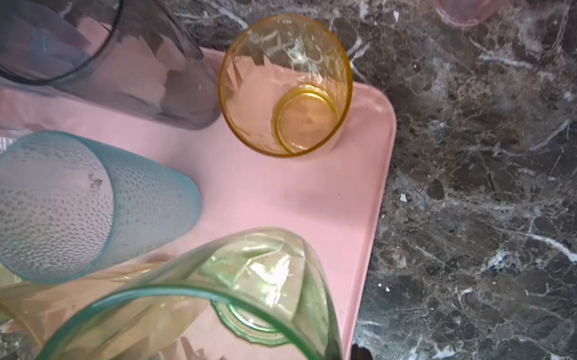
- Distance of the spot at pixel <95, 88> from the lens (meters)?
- Looks like 0.175 meters.
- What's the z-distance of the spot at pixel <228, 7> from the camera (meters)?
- The camera is 0.304 meters from the spot at pixel <228, 7>.
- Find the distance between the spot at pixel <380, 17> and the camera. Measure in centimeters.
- Looks like 27.2 centimeters.
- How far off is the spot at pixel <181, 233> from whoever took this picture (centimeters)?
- Depth: 27.5 centimeters.
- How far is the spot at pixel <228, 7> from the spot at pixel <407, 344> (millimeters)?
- Straight line: 338 millimeters.
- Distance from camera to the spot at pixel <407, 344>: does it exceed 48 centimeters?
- no
